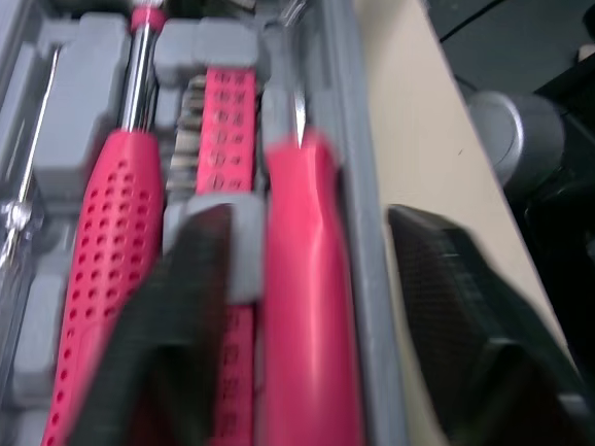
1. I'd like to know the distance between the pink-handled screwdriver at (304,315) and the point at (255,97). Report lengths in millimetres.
73 mm.
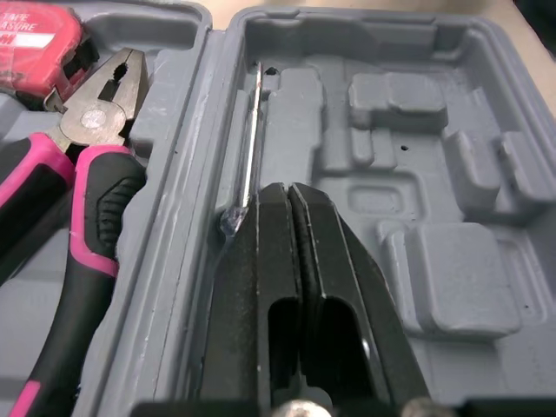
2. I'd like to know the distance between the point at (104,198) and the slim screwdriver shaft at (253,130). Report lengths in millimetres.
54 mm.
